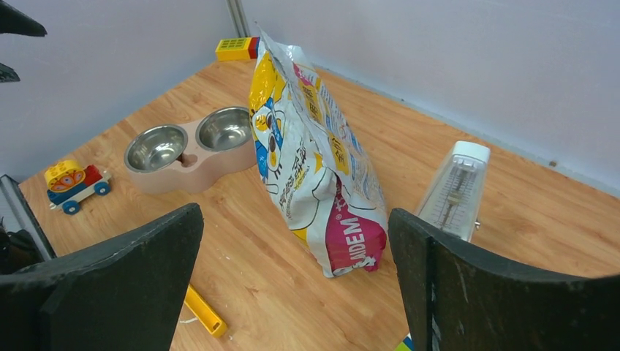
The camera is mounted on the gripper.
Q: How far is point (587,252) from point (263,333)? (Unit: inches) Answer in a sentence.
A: Between point (587,252) and point (263,333), the distance is 19.4in.
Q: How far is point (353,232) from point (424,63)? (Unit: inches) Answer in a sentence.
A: Between point (353,232) and point (424,63), the distance is 17.0in.
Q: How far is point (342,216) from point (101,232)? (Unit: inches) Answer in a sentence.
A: Between point (342,216) and point (101,232), the distance is 19.8in.
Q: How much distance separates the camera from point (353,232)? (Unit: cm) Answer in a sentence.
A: Seen from the camera, point (353,232) lies at a depth of 38.0cm.
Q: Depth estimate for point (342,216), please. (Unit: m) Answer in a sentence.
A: The range from the camera to point (342,216) is 0.352m.
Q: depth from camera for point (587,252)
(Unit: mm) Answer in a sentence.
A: Seen from the camera, point (587,252) lies at a depth of 462mm.
